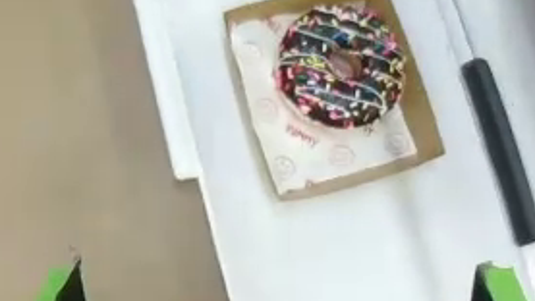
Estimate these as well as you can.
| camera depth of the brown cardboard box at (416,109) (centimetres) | 50.0 |
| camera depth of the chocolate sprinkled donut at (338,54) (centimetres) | 49.3 |
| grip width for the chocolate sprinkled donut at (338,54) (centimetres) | 9.0 |
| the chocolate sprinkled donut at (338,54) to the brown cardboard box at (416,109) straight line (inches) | 2.7 |
